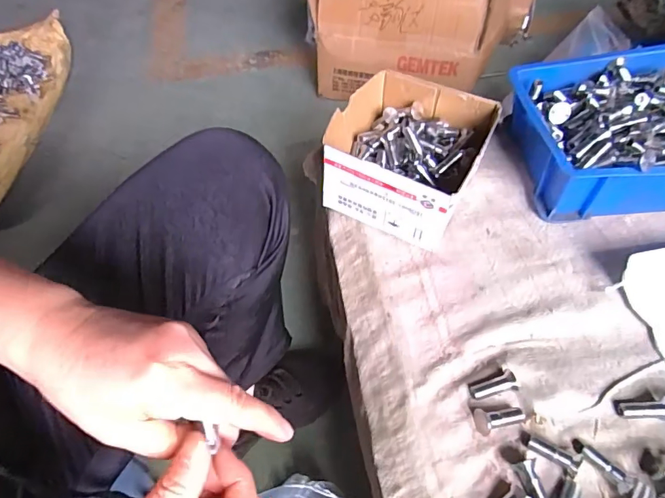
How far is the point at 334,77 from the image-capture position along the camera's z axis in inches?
41.85

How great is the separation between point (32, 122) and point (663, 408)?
1272 millimetres

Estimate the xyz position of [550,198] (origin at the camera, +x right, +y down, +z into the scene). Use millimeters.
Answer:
(219, -51, 467)

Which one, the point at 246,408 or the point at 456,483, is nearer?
the point at 246,408

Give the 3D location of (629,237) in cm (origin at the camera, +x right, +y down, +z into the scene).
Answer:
(29.5, -1.1, 46.6)

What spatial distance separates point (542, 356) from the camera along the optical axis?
0.40 metres

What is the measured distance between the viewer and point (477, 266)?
44.7 cm

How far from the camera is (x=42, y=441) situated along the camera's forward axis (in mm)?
356

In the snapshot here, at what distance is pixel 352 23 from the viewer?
0.97m

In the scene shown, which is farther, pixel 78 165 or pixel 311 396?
pixel 78 165

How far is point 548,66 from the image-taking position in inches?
20.20

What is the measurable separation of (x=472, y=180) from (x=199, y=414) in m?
0.40

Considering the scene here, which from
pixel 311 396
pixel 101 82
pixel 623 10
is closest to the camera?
pixel 311 396

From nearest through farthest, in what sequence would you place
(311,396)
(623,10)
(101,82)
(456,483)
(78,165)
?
(456,483)
(311,396)
(78,165)
(101,82)
(623,10)

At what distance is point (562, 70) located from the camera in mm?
512

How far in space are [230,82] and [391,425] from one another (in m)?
1.03

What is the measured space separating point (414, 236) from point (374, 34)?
27.11 inches

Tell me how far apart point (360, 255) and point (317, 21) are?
72.0 centimetres

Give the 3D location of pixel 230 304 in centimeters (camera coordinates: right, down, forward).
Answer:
(-9.7, 5.3, 43.2)

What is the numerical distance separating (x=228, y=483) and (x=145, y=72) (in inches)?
50.68

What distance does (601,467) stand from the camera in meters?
0.33

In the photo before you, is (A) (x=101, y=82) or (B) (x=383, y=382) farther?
(A) (x=101, y=82)

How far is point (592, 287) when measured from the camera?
43.2cm
